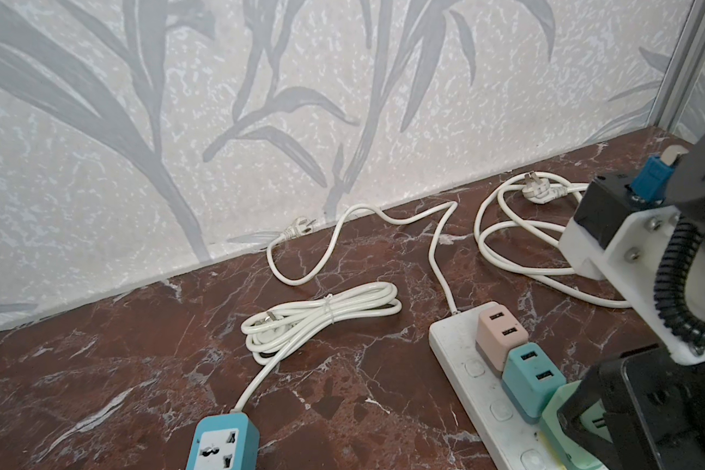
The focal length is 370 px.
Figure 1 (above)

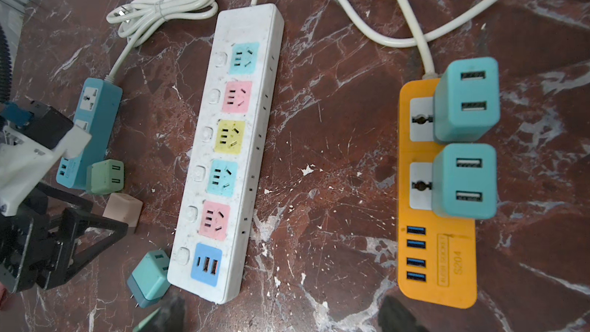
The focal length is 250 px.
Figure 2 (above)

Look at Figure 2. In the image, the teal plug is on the right.
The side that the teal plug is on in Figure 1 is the right.
